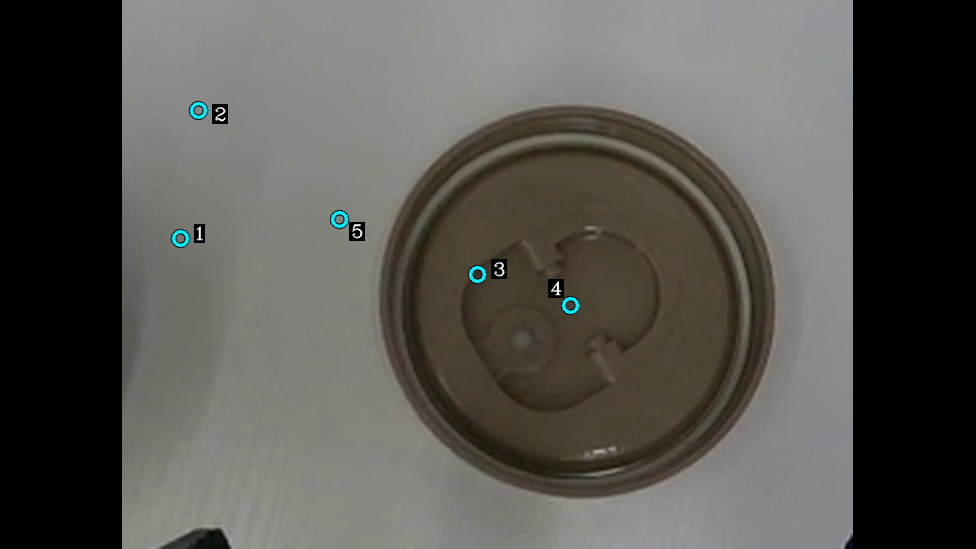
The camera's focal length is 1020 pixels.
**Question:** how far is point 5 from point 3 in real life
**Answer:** 1.8 inches.

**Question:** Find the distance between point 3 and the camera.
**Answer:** 12.1 inches.

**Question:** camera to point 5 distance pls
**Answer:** 12.5 inches.

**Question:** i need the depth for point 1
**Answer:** 12.4 inches.

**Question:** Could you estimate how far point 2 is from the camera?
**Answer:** 12.8 inches.

